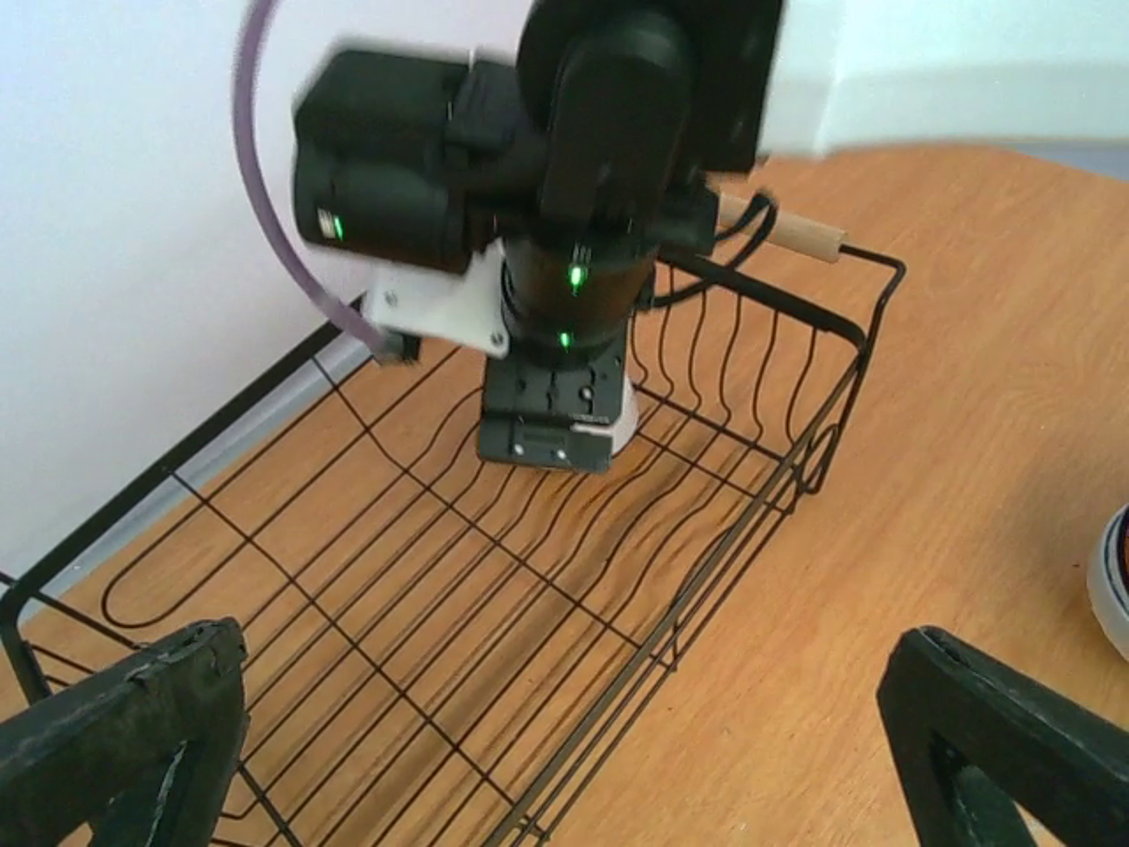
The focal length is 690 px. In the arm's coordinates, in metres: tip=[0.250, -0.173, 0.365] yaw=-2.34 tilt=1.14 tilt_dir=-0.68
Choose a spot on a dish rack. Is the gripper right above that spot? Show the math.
Dish rack: pixel (464, 625)
Going straight down, the gripper lands: below the image
Gap right in the image ≈ -0.140 m
Gap up in the image ≈ 0.157 m
Image right, in the arm's axes = (cos(yaw), sin(yaw)) = (cos(-2.34), sin(-2.34)) = (-0.696, -0.718)
Image up, in the arm's axes = (-sin(yaw), cos(yaw)) = (0.718, -0.696)
Move = gap right × image right + gap up × image up = -0.140 × (-0.696, -0.718) + 0.157 × (0.718, -0.696) = (0.210, -0.009) m
New position = tip + move = (0.250, -0.173) + (0.210, -0.009) = (0.460, -0.182) m
Length of the move = √(0.210² + (-0.009)²) = 0.210 m
Lined up (within 0.02 m)? 0.210 ≥ 0.02, so no
